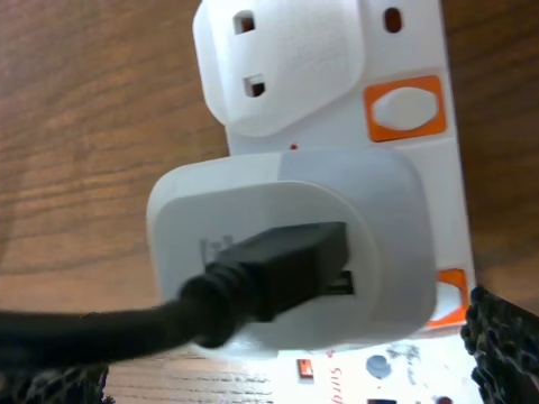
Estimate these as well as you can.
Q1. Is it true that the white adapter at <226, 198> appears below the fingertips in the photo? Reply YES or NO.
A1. NO

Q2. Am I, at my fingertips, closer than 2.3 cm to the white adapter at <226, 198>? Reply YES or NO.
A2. NO

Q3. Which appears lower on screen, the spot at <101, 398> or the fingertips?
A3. the spot at <101, 398>

